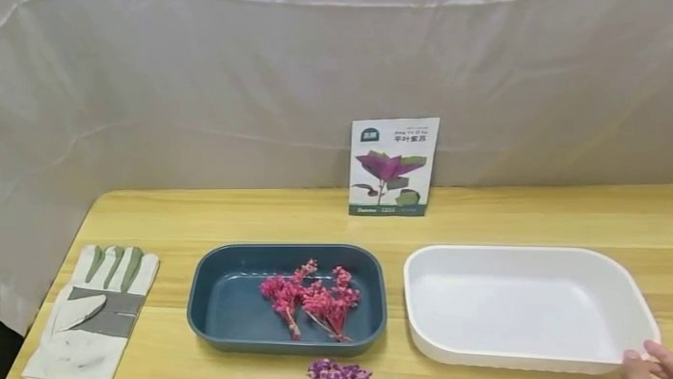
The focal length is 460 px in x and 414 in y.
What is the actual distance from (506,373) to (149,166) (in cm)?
64.5

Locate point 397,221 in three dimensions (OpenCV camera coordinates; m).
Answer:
(0.094, 0.059, 0.771)

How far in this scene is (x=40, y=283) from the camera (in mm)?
624

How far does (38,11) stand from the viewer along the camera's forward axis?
0.534 metres

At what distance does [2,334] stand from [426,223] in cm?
65.5

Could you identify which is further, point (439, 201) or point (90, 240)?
point (439, 201)

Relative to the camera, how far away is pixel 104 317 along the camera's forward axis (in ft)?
1.982

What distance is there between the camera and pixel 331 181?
827 millimetres

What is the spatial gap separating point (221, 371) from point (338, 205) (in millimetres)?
367

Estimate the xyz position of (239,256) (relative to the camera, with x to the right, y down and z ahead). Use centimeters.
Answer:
(-14.6, 11.2, 68.8)

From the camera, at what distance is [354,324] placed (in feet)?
2.024

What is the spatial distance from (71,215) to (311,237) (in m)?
0.414

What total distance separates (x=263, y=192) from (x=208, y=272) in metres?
0.215

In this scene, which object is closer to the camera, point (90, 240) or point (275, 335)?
point (275, 335)

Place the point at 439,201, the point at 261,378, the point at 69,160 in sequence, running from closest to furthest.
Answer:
the point at 261,378
the point at 69,160
the point at 439,201

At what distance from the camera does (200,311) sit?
2.019ft

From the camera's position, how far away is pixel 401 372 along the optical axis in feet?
1.893

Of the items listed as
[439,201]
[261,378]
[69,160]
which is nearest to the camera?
[261,378]

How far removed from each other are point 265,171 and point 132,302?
1.094 feet

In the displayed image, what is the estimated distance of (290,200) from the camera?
0.812m

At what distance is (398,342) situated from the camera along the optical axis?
0.599 meters

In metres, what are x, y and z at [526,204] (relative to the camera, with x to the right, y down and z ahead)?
(0.296, 0.031, 0.824)
